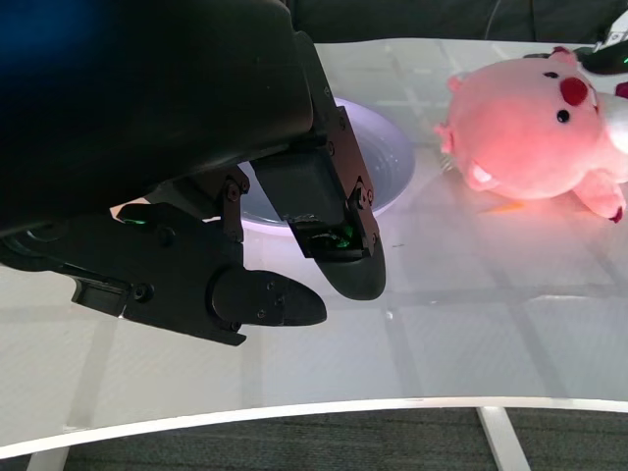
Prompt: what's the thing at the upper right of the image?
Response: a pink plush toy

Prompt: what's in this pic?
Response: A black robot gripper hangs over a white table holding a pale purple dish and a pink plush toy.

Prompt: How do the point at (535, 128) and the spot at (458, 360) compare, which is closer to the camera? Reply in plain English.
Response: Pretty sure it's the spot at (458, 360).

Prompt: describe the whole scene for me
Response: A black two-fingered gripper takes up much of the left side, above a white table with a curved edge. A pale purple round dish is partly hidden behind it, and a pink stuffed animal lies on the table to the right. Dark grey flooring shows below the table.

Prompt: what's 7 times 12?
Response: 84

